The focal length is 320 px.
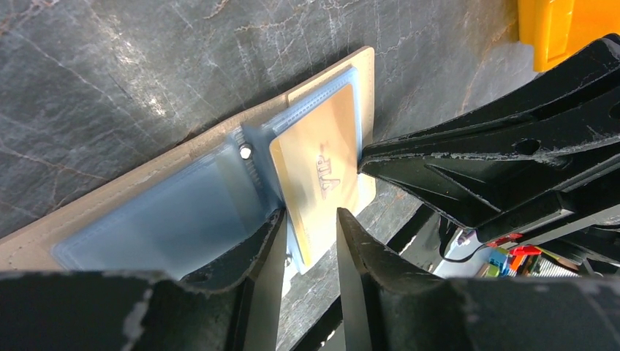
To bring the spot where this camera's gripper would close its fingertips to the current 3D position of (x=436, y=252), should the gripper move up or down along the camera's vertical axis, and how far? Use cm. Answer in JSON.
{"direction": "down", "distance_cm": 7.3}

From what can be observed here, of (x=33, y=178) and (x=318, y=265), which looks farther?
(x=318, y=265)

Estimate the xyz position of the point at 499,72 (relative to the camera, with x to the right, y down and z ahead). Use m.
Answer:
(0.191, -0.108, 0.326)

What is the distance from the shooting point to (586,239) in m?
0.297

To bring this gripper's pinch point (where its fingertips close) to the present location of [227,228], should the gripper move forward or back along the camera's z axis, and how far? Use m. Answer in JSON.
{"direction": "back", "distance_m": 0.021}

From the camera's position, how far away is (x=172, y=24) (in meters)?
0.094

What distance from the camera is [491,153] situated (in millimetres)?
145

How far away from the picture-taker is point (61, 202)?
0.090m

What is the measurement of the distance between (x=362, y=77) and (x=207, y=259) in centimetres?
11.1

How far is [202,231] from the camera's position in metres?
0.119

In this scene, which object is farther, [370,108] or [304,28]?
[370,108]

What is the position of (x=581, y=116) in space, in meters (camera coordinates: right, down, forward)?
(0.109, -0.025, 0.129)

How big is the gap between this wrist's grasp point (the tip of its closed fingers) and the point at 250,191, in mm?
33

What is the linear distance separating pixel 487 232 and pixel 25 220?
0.201m

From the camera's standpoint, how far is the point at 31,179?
0.271 feet

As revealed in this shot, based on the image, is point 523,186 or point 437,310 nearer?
point 437,310

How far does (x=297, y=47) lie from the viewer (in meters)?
0.130

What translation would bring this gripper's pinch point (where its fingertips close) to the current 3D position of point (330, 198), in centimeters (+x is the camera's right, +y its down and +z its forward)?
(1.0, -0.7, 1.6)

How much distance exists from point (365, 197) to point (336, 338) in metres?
0.138

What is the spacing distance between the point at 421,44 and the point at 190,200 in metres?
0.168

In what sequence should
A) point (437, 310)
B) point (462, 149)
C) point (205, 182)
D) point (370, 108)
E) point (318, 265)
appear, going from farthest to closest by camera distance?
point (318, 265) > point (370, 108) > point (462, 149) > point (205, 182) > point (437, 310)

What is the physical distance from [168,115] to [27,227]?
0.159ft

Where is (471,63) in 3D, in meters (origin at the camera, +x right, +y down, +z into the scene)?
(0.131, -0.095, 0.265)

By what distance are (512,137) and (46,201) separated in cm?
17.5

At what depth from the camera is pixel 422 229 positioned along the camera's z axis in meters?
0.324

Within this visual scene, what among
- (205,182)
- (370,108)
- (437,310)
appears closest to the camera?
(437,310)

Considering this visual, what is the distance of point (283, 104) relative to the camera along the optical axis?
12.9 cm
